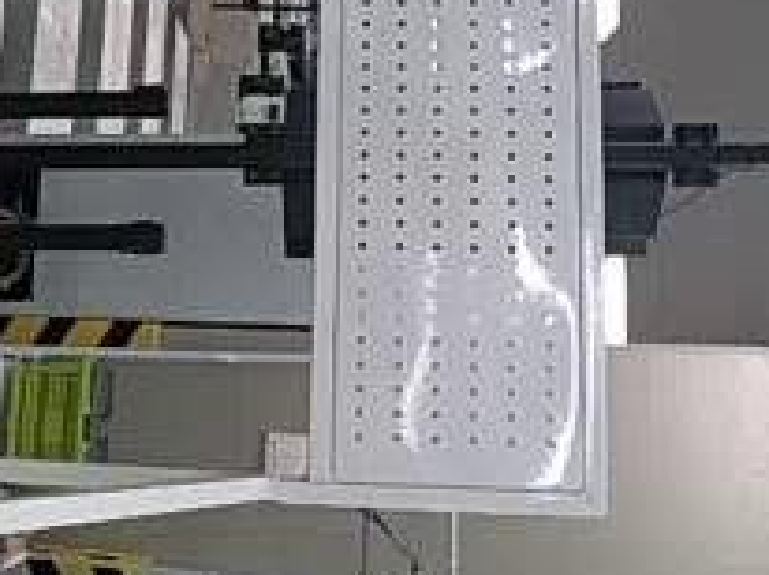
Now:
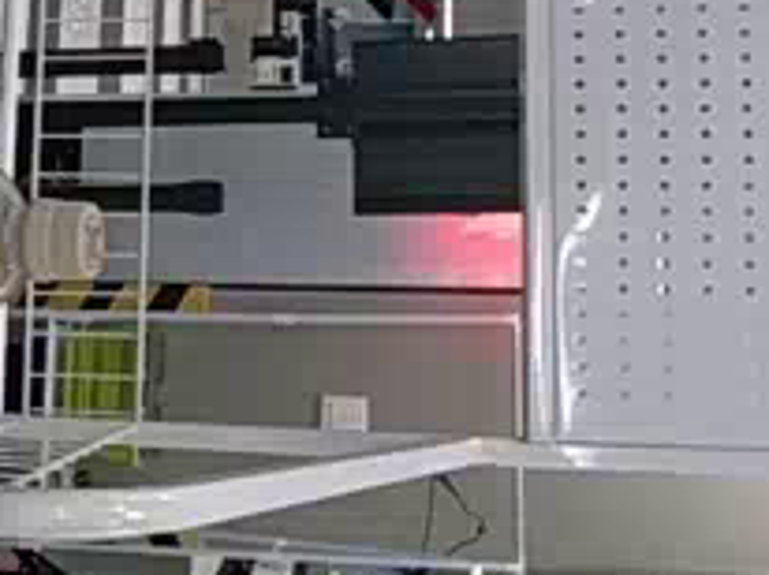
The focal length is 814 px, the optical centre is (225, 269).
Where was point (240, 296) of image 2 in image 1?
[184, 334]
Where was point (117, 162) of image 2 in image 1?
[71, 202]
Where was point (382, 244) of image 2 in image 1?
hidden
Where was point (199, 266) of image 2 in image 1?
[145, 304]
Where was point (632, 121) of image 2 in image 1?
[410, 188]
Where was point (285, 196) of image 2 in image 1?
[236, 236]
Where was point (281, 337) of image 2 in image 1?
[229, 375]
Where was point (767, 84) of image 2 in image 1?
[530, 157]
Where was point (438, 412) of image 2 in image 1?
hidden
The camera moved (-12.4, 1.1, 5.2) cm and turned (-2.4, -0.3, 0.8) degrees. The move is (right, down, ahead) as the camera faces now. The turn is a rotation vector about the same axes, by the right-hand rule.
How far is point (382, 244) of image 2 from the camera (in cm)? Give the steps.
In image 1: hidden, so can't triangulate
Estimated depth: about 219.2 cm
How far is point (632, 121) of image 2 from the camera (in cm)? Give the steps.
In image 1: (410, 188)
Lens distortion: small
Corrected for the turn = (410, 188) rotated by (2.4, 0.3, -0.8) degrees = (414, 151)
Parallax in x = 414 - 632 = -218 px
Pixels from centre = 414 - 225 = 189 px
Depth = (focal length * move right - pixels from centre * move ahead) / parallax = (814 * (-12.4) - 189 * 5.2) / (-218) = (-10093.6 - 982.8) / (-218) = -11076.4 / (-218) = 50.8 cm
